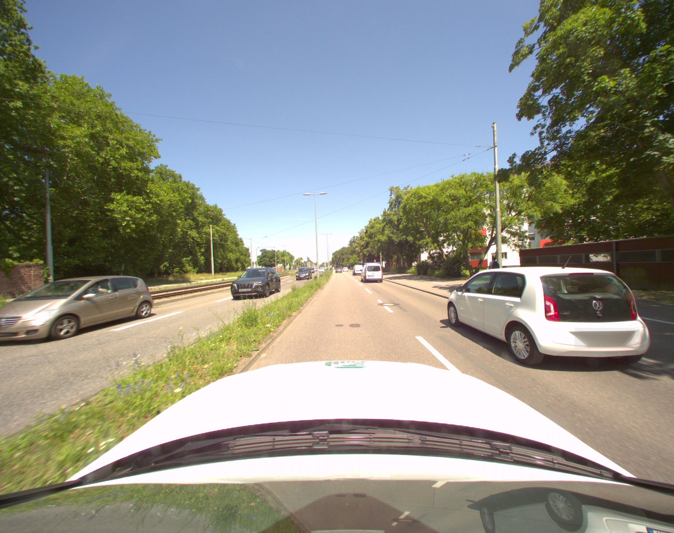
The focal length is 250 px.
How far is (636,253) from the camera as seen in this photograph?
38.8 ft

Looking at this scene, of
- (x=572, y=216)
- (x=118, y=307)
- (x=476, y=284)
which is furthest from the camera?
(x=572, y=216)

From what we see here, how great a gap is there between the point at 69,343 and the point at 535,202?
78.7 ft

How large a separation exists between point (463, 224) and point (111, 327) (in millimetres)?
19477

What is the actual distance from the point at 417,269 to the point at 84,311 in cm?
2958

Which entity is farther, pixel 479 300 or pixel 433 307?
pixel 433 307

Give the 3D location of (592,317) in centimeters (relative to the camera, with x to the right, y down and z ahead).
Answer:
(309, 64, 310)

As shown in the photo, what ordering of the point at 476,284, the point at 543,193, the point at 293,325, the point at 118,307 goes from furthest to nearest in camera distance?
the point at 543,193
the point at 118,307
the point at 293,325
the point at 476,284

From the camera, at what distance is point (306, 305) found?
32.7 ft

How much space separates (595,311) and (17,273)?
28.9m

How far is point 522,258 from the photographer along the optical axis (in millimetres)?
18132

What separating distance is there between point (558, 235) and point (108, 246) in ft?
151

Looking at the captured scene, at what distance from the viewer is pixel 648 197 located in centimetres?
1008

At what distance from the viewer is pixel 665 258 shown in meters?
10.1

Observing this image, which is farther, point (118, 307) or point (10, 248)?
point (10, 248)

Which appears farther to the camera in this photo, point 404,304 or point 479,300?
point 404,304

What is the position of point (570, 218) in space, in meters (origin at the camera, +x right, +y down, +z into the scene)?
(23.80, -4.73, 26.18)

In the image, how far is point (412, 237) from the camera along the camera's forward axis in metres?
29.4

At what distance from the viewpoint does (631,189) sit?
988 cm

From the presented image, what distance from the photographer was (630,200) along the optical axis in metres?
10.3

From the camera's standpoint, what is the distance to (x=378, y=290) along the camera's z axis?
612 inches

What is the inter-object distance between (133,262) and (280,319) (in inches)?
1374

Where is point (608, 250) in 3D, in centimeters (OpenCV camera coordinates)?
(1290, -68, 1220)
